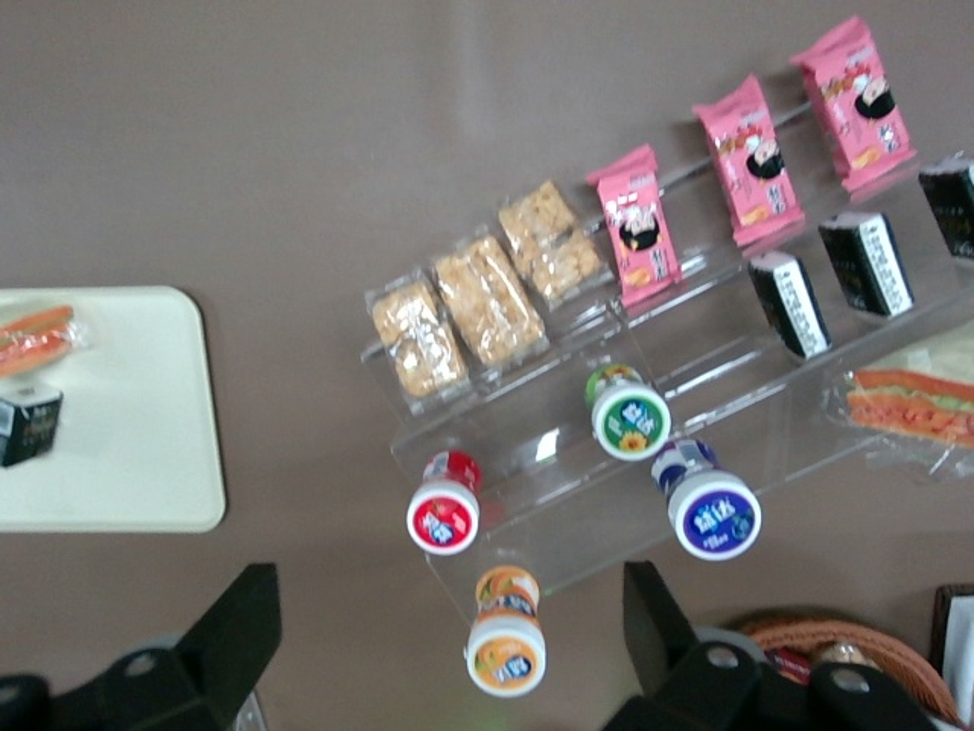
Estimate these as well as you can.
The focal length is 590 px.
Question: Please give the horizontal and the vertical move that line up the jaws with the orange-lidded bottle located at (509,643).
Answer: Right: 0.019 m, down: 0.163 m

Question: Robot self-check: advance 0.1 m in gripper direction; still short of the orange-lidded bottle located at (509,643)? Answer yes or no.
Answer: Yes

